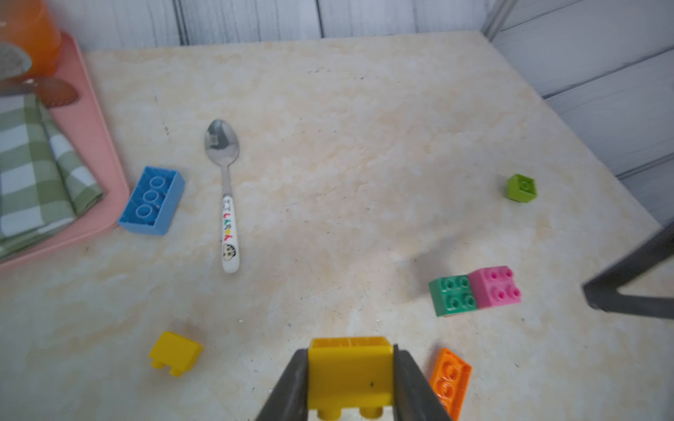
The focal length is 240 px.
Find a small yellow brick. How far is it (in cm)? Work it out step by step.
Position in the image: (175, 352)
Edges: (154, 345), (195, 363)
Apparent size = sqrt((195 - 154)^2 + (363 - 345)^2) = 45 px
Physical size: about 3.9 cm
Depth = focal length * physical size / apparent size = 240 * 3.9 / 45 = 20.8 cm
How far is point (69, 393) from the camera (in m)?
0.203
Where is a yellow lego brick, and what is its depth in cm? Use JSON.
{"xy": [350, 378], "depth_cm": 8.4}
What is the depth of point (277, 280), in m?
0.268
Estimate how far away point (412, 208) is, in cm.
33.7
